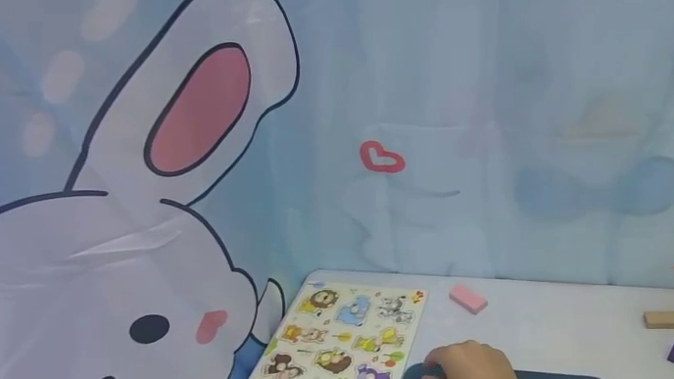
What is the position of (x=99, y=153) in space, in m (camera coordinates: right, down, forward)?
(-0.220, -0.035, 0.512)

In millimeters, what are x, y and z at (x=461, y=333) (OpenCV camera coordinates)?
(186, 241, 667)

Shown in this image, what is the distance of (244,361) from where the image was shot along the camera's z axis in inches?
27.84

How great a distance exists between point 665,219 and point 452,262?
33.4cm

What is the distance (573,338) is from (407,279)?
0.30 meters

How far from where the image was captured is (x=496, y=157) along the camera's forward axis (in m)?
0.61

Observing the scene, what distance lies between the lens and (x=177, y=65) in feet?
1.76

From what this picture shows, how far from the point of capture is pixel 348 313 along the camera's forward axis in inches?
30.34

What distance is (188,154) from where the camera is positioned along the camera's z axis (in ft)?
1.83

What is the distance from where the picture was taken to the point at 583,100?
1.691 feet

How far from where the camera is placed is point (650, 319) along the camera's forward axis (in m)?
0.58

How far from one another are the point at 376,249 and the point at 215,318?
29.0cm

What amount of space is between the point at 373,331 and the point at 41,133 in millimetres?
492

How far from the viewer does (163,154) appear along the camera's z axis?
54.0 cm

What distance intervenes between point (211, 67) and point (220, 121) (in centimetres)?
6.6

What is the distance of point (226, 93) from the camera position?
596mm

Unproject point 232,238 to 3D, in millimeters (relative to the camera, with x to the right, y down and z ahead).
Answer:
(-132, 73, 642)
